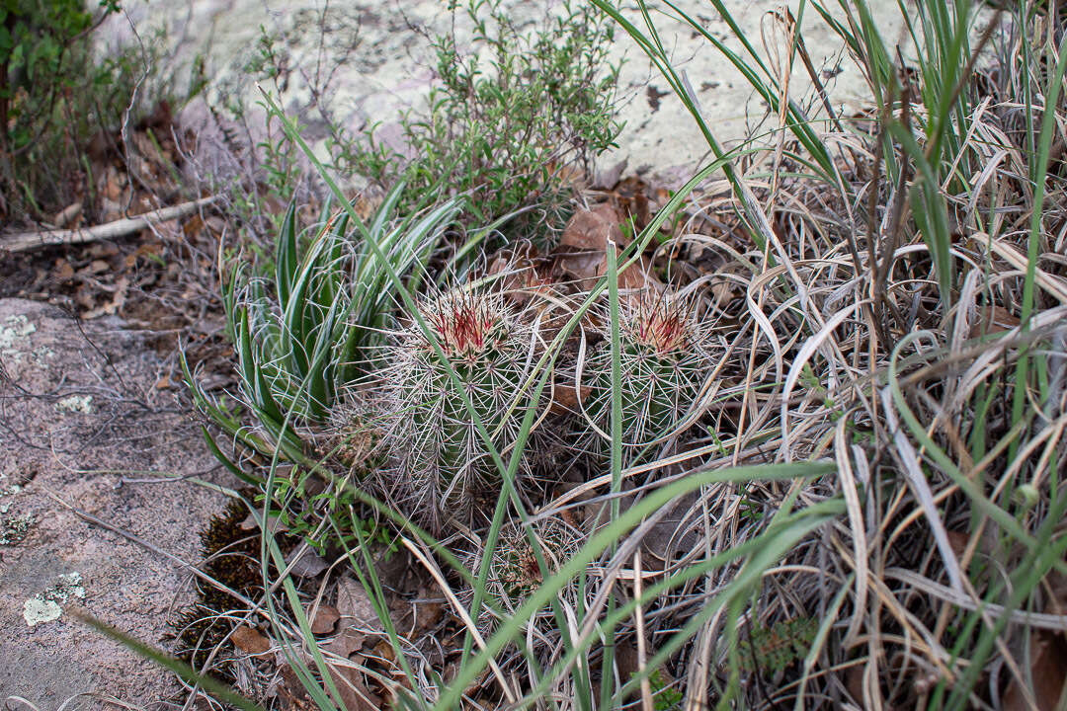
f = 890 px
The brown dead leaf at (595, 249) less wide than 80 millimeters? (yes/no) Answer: yes
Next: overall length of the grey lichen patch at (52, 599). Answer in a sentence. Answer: Taking its longest dimension, the grey lichen patch at (52, 599) measures about 38 millimeters.
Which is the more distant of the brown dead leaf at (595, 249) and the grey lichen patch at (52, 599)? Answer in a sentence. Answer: Comparing the grey lichen patch at (52, 599) and the brown dead leaf at (595, 249), the more distant object is the brown dead leaf.
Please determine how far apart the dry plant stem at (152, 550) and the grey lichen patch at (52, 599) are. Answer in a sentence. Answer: The distance of the dry plant stem at (152, 550) from the grey lichen patch at (52, 599) is about 57 millimeters.
